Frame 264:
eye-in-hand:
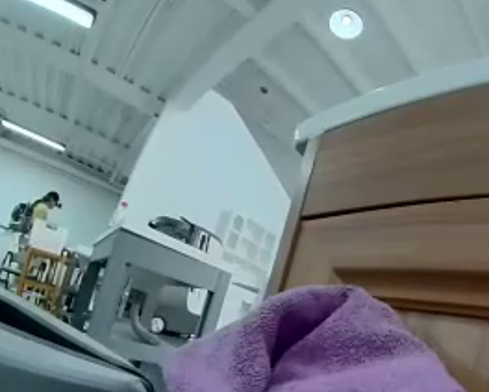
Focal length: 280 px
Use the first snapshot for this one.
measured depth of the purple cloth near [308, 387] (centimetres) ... 7.0
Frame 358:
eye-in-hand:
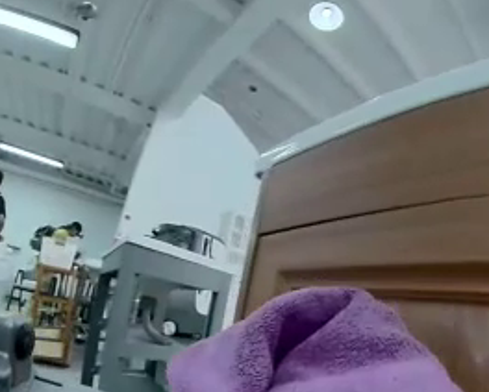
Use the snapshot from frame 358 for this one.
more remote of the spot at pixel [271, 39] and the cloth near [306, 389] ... spot at pixel [271, 39]
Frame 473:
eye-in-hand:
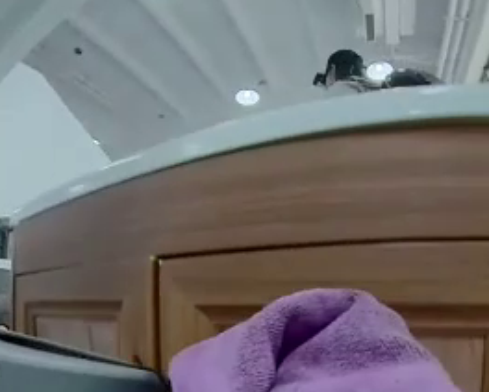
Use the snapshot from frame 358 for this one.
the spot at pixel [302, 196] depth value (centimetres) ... 22.6
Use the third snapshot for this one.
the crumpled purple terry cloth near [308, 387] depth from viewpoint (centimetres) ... 7.1
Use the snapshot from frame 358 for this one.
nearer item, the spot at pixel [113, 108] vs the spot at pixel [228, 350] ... spot at pixel [228, 350]
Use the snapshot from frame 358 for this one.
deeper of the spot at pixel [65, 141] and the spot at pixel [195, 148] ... spot at pixel [65, 141]
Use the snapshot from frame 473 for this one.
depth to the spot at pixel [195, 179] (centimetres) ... 21.8
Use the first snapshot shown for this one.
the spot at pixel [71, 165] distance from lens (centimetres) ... 517.2
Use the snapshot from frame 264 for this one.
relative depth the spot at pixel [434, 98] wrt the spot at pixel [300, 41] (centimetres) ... -461.1
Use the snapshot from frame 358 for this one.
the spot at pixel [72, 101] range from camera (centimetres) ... 382.7
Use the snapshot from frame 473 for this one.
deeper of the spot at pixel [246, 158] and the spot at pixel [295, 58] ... spot at pixel [295, 58]
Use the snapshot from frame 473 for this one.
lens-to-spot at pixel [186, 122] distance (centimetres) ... 694.5
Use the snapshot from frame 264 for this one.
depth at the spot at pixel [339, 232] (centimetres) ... 15.7
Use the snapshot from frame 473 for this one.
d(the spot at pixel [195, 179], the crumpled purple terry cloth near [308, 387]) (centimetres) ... 17.3
